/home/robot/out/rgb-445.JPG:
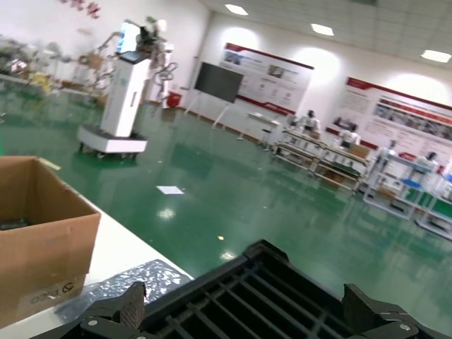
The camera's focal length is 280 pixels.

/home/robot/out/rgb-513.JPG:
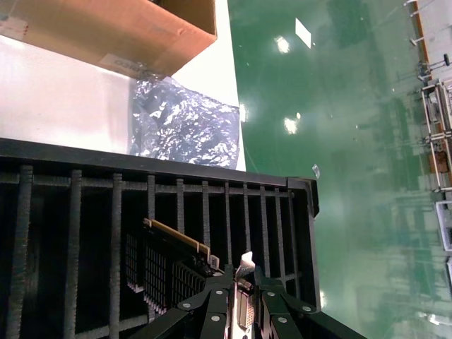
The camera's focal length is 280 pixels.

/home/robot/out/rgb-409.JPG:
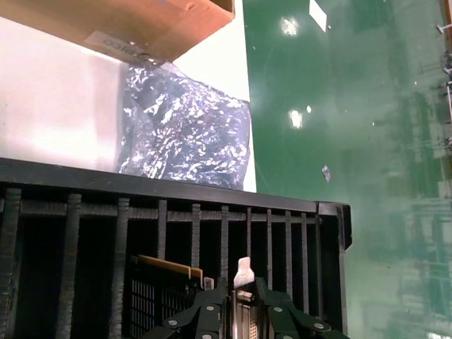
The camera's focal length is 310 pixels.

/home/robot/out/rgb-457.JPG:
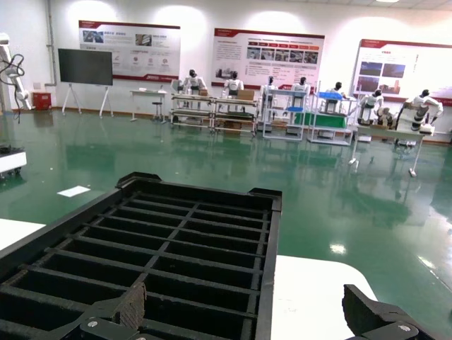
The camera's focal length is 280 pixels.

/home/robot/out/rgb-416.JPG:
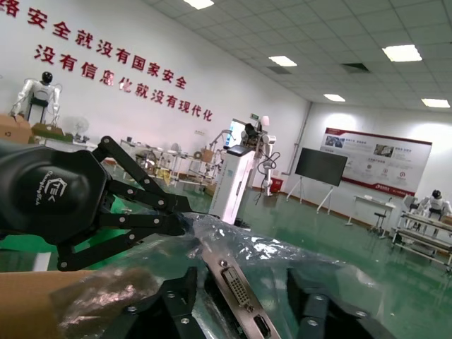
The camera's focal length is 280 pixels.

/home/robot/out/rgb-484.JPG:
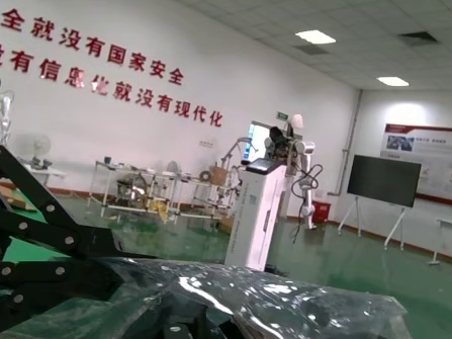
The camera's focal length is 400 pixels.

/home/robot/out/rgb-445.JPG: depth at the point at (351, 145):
23.7 feet
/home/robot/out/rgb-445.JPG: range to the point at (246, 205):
11.1 feet
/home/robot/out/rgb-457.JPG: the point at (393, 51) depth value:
27.0 feet
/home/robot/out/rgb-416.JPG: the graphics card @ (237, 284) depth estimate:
0.5 feet
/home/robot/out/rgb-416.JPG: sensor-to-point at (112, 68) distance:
17.7 feet
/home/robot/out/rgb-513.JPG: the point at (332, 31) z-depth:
10.3 feet
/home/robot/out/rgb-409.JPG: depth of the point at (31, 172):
0.7 feet
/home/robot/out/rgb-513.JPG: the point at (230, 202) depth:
1.4 feet
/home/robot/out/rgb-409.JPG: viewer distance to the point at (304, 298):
1.4 feet
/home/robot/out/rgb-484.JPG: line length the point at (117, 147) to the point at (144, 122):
1.8 feet
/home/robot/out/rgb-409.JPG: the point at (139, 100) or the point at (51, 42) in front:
the point at (51, 42)
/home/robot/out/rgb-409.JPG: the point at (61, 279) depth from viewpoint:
0.8 feet
